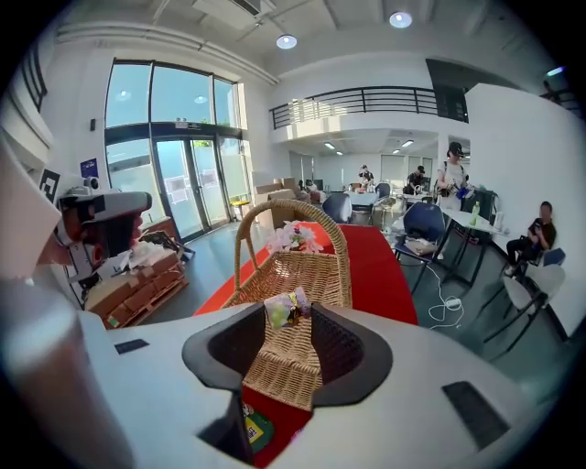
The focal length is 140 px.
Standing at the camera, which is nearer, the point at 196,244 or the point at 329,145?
the point at 196,244

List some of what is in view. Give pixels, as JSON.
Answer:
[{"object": "packet", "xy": [256, 428]}, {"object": "basket", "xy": [284, 366]}, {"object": "small wrapped snack", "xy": [286, 305]}]

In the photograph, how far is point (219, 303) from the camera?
17.01 inches

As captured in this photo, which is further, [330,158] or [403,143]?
[330,158]

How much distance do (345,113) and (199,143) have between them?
157.75 inches

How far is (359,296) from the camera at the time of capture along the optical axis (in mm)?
411

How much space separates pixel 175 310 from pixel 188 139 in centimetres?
335.0

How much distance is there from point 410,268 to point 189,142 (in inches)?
183.65

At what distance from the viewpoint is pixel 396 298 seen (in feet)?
1.215

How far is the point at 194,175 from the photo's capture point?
267.4cm

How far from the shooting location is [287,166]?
5.192 meters

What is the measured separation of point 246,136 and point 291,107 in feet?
5.952

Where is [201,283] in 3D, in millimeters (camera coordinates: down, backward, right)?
(622, -1593, -1166)

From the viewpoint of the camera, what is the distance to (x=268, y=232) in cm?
294.3

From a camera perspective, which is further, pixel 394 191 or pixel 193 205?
pixel 394 191

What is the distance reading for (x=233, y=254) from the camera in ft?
7.365

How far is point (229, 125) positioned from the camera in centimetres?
314.5

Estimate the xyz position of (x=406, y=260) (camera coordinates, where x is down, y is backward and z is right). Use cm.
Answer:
(33.6, -156.9, 160.1)
